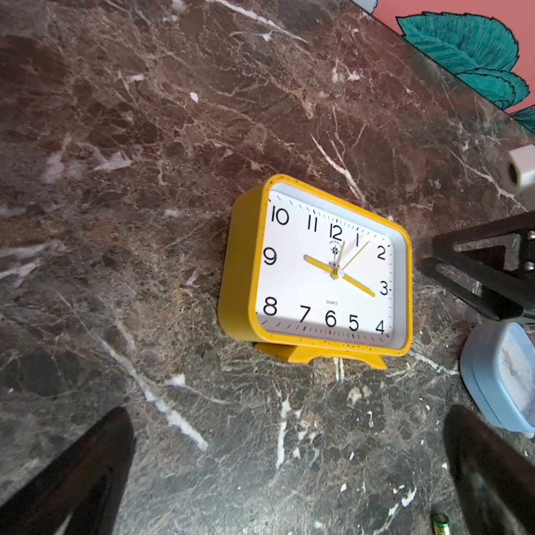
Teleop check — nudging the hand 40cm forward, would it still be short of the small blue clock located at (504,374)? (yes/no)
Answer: No.
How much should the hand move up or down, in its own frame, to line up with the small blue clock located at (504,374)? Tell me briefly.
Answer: Shift 17.3cm down.
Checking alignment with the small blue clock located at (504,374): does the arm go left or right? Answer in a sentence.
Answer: In this image, the small blue clock located at (504,374) sits on the gripper's right.
